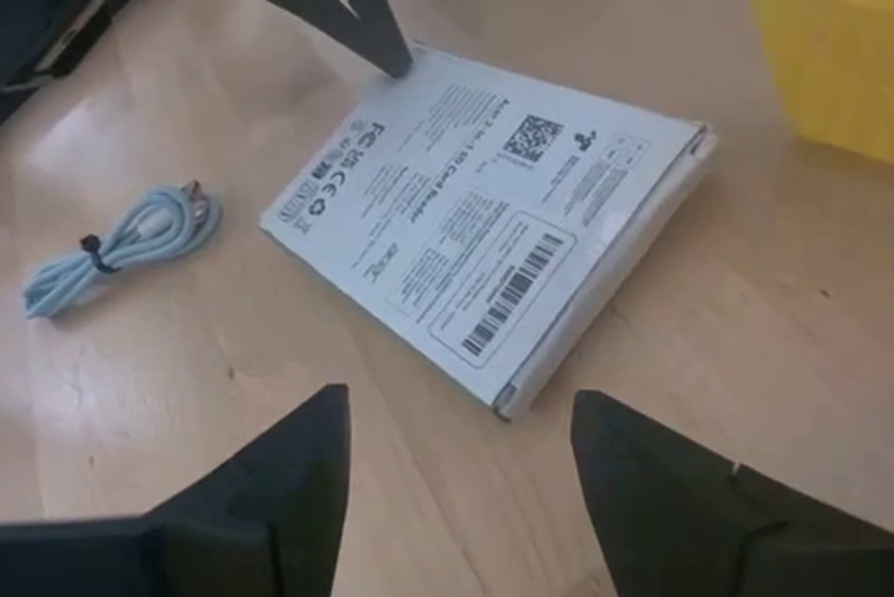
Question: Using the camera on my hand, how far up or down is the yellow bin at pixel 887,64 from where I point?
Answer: up by 6.3 centimeters

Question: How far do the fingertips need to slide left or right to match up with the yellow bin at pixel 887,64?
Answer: right by 7.0 centimeters

